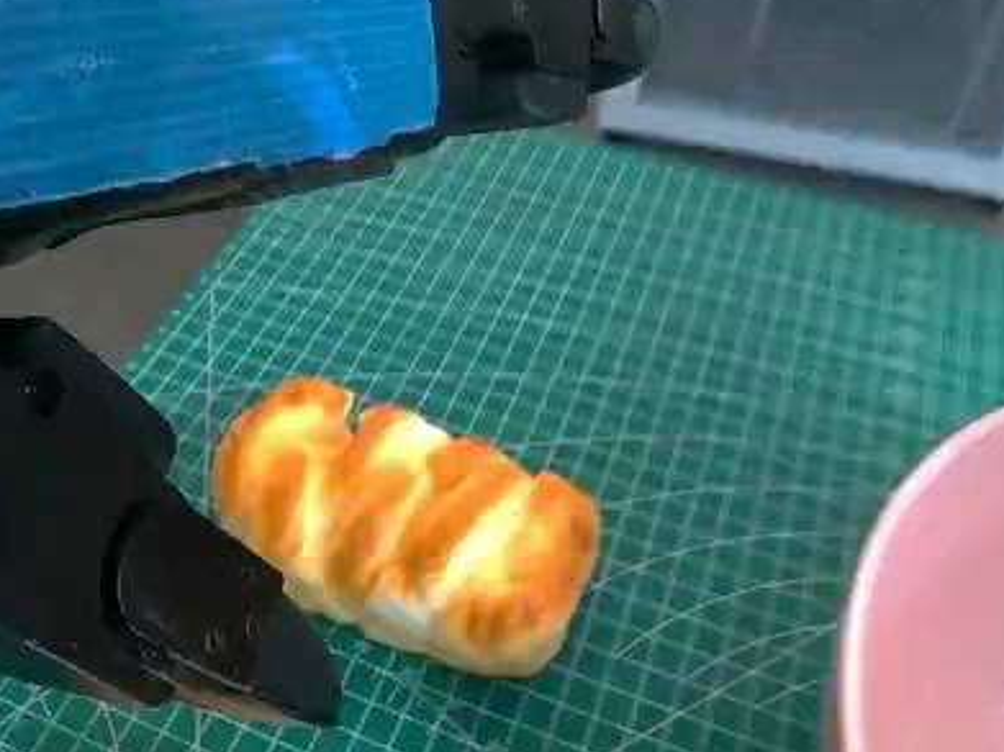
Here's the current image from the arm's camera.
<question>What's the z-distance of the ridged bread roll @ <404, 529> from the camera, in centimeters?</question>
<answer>about 26.6 cm</answer>
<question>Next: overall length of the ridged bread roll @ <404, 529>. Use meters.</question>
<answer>about 0.108 m</answer>
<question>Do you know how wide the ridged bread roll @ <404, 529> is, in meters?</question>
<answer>about 0.058 m</answer>
